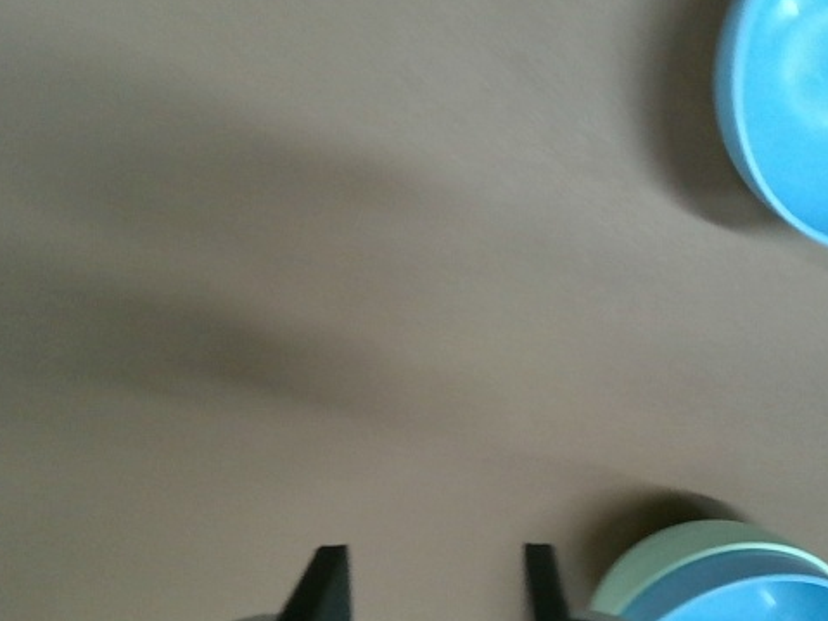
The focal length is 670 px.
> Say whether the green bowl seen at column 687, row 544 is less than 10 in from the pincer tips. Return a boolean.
True
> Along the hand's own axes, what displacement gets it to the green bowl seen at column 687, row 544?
4.2 in right, then 1.9 in down, then 5.4 in forward
